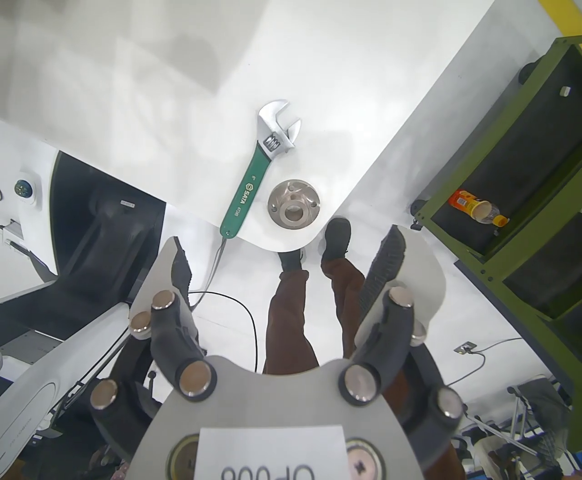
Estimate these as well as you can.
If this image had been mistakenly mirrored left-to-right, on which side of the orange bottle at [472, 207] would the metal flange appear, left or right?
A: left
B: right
B
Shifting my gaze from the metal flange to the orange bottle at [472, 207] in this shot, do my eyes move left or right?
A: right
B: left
A
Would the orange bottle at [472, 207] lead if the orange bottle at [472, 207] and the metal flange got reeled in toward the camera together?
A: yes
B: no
B
